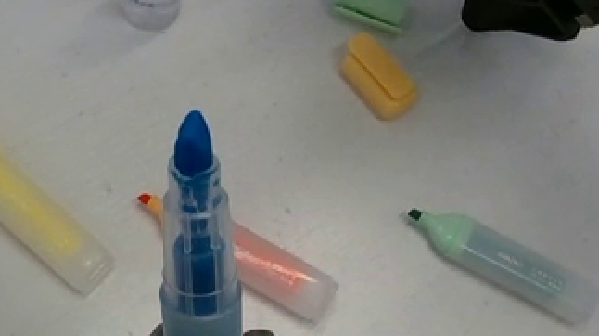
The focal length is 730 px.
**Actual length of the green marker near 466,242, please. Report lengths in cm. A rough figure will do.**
approximately 11 cm

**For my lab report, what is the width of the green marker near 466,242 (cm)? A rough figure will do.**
approximately 2 cm

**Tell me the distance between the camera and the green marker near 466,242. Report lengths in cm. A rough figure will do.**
approximately 36 cm

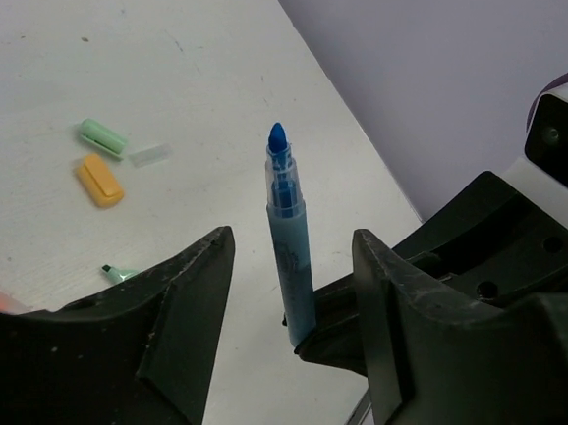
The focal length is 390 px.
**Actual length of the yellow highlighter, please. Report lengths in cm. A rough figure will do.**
approximately 5 cm

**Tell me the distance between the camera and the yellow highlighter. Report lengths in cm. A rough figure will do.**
approximately 32 cm

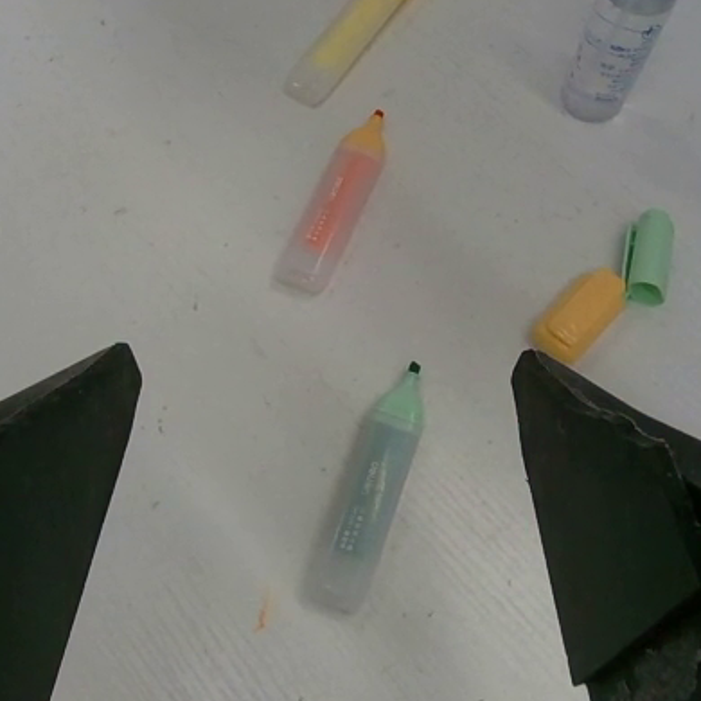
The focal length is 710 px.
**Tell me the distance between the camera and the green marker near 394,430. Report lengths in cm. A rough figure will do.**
approximately 29 cm

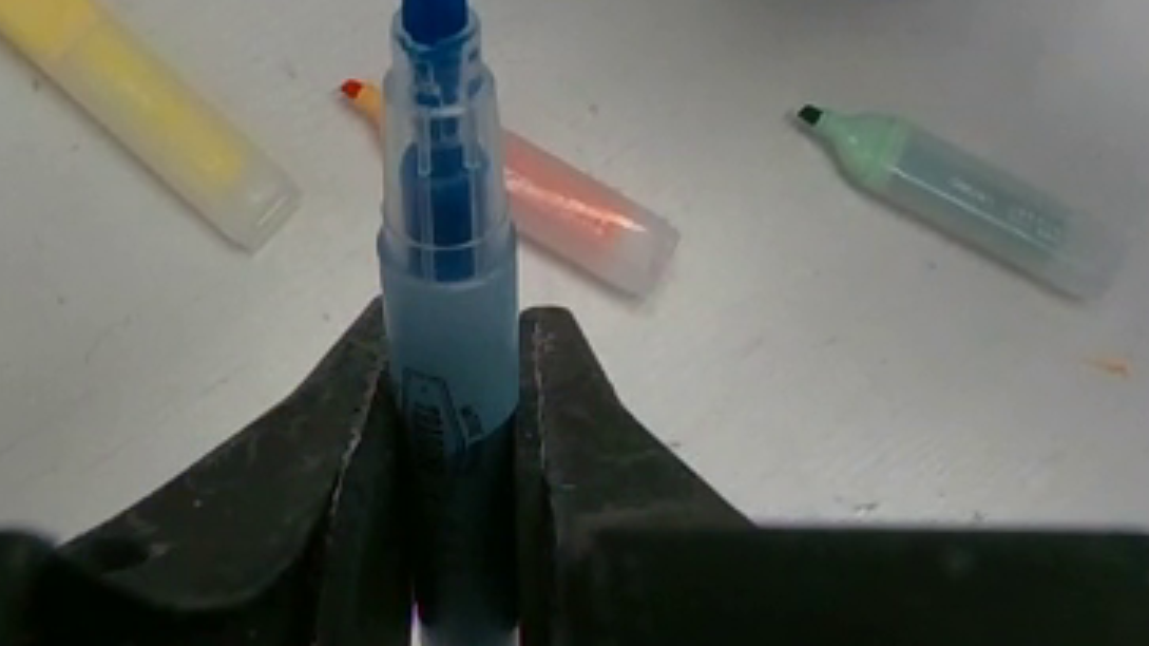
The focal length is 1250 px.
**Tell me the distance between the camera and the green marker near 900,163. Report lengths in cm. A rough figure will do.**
approximately 36 cm

